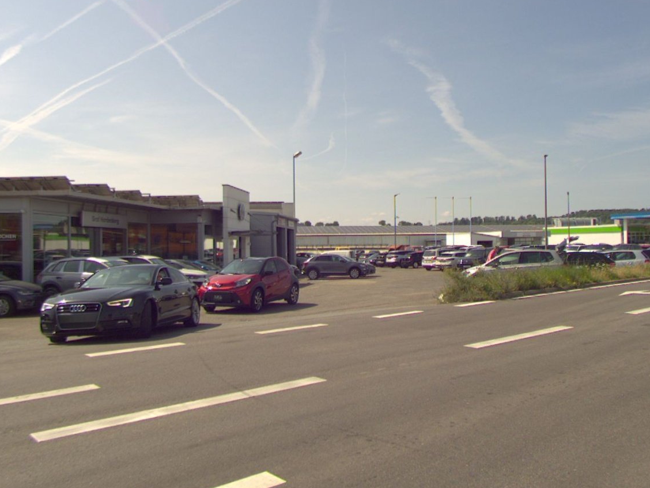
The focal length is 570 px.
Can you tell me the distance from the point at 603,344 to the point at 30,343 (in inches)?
362

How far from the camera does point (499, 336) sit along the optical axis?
9.29m

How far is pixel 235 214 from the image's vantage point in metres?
29.9

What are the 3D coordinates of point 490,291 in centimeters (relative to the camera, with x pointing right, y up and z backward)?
(440, -121, -1535)

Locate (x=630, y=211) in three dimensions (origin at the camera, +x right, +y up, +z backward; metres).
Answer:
(42.19, 4.25, -80.04)

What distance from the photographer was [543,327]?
10196mm

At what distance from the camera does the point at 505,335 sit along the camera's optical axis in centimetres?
946

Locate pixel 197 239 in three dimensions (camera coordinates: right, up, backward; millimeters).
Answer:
(-6130, 218, -27472)

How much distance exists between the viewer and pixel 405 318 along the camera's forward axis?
11.3 metres

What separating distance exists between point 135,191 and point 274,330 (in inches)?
744

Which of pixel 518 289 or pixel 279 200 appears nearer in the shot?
pixel 518 289

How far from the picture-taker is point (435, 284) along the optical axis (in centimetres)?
2720

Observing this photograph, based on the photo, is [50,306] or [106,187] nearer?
[50,306]

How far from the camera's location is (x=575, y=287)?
1805 cm

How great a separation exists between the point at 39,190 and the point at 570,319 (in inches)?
632

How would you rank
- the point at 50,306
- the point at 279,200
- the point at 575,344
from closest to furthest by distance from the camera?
1. the point at 575,344
2. the point at 50,306
3. the point at 279,200

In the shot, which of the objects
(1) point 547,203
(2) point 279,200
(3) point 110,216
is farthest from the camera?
(2) point 279,200

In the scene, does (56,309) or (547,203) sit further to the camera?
(547,203)

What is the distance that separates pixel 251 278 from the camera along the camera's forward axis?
1584cm

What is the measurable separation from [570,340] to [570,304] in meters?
5.29

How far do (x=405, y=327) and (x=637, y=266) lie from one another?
55.5 feet

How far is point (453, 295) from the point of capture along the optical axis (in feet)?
51.2

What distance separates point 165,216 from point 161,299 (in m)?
18.1
